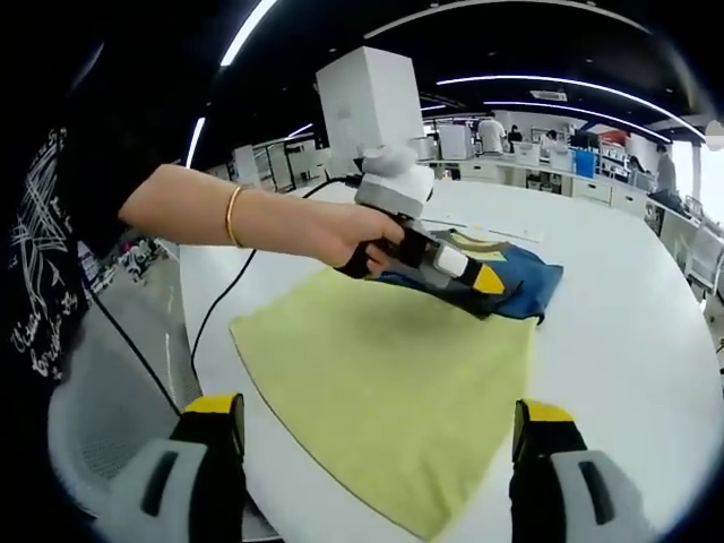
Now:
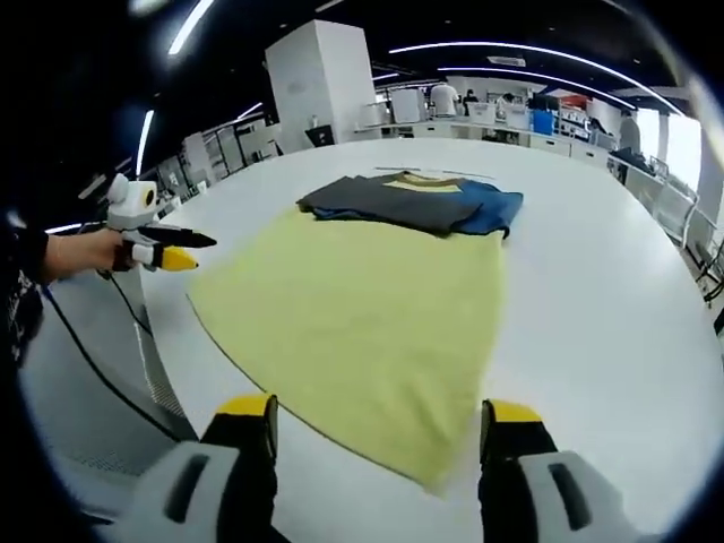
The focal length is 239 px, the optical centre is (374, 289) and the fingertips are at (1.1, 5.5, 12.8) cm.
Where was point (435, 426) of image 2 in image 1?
[443, 500]
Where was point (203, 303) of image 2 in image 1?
[244, 343]
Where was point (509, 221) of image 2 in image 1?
[545, 304]
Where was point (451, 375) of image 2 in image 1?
[464, 461]
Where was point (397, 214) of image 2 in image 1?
[441, 286]
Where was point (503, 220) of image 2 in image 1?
[541, 304]
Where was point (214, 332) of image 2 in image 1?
[253, 373]
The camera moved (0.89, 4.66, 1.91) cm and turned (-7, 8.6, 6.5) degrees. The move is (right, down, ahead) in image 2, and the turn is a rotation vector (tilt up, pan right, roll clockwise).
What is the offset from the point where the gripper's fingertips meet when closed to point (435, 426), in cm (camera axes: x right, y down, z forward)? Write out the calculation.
Same point in image 1: (443, 500)
Lens distortion: too large to triangulate
Estimated depth ≈ 11.1 cm
Right of the camera ≈ 3.3 cm
Down from the camera ≈ 7.4 cm
Offset = (right, down, depth) − fingertips = (3.3, 7.4, 11.1) − (1.1, 5.5, 12.8) = (2.2, 1.9, -1.7) cm
If I closed now, would that point be between the fingertips? no
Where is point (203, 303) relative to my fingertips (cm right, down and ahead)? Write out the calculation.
Same point in image 1: (244, 343)
Lens distortion: too large to triangulate
Estimated depth ≈ 23.6 cm
Right of the camera ≈ -20.9 cm
Down from the camera ≈ 1.7 cm
Offset = (right, down, depth) − fingertips = (-20.9, 1.7, 23.6) − (1.1, 5.5, 12.8) = (-22.0, -3.8, 10.8) cm
If I closed now, would that point be between the fingertips? no
